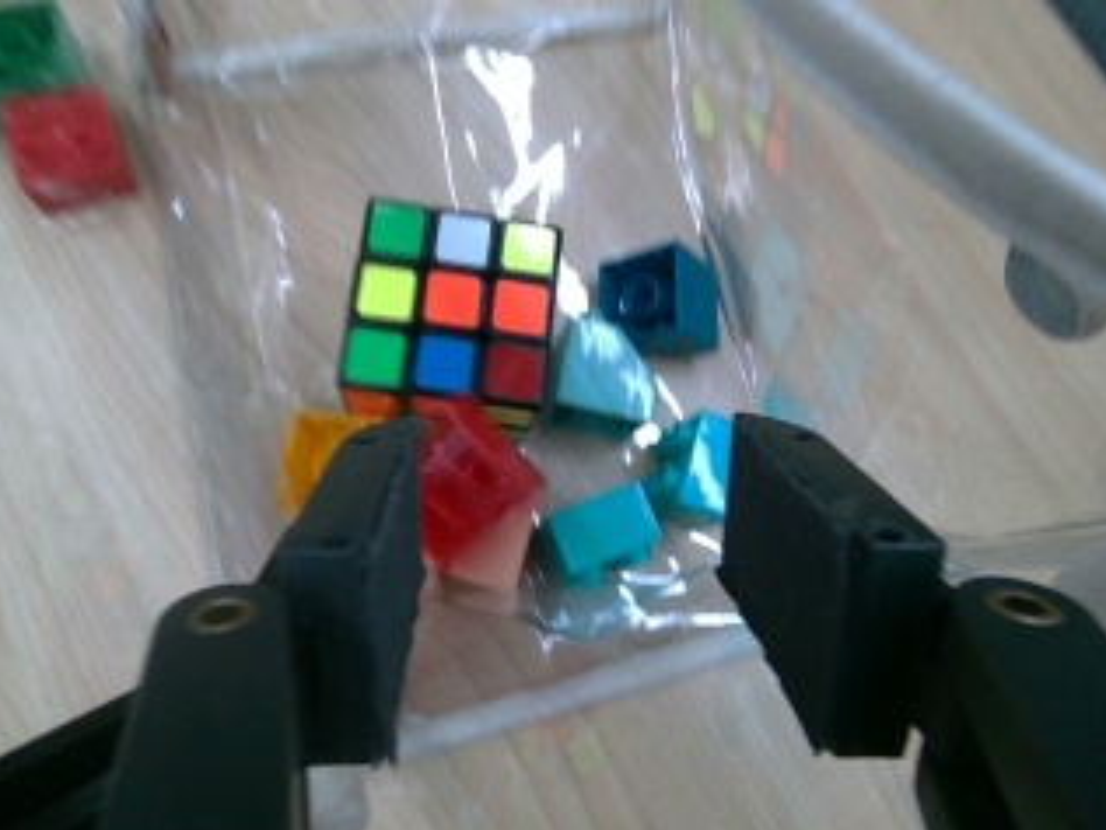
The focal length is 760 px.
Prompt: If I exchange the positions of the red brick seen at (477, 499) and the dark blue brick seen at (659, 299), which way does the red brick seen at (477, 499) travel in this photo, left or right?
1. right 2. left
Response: 1

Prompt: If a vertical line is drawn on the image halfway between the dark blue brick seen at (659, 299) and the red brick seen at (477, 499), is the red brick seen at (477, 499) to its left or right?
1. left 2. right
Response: 1

